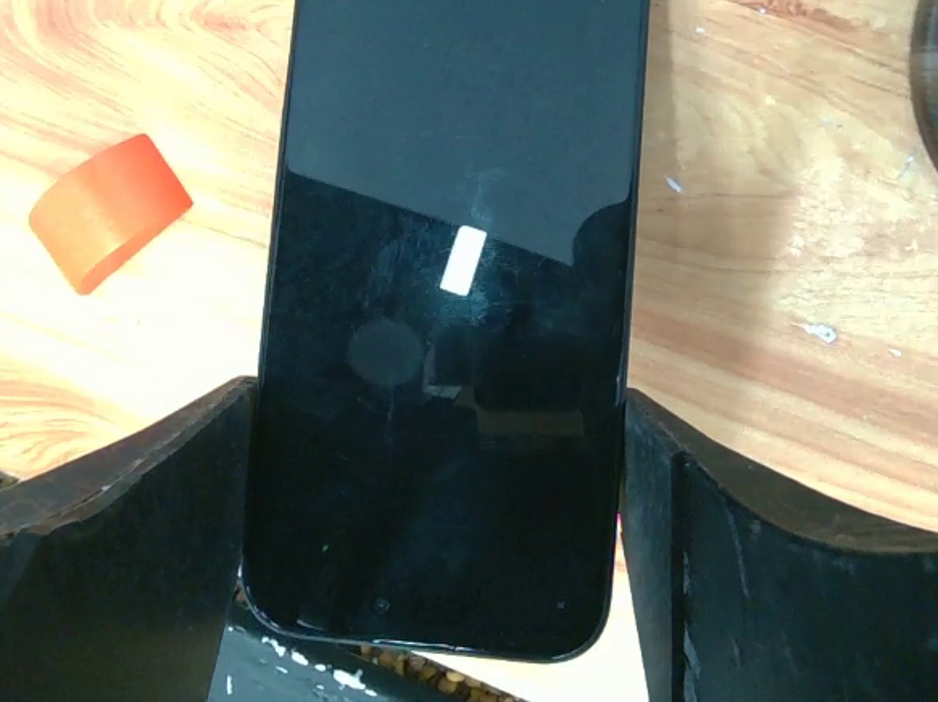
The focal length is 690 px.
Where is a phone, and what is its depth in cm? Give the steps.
Pixel: (432, 469)
Edge pixels: (269, 268), (629, 298)
Apparent size = sqrt((629 - 269)^2 + (298 - 268)^2) = 361 px
Actual size: about 6.8 cm
Distance from the camera = focal length * actual size / apparent size = 690 * 6.8 / 361 = 13.0 cm
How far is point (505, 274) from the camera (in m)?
0.13
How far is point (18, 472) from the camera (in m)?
0.25
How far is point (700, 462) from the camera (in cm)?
9.5
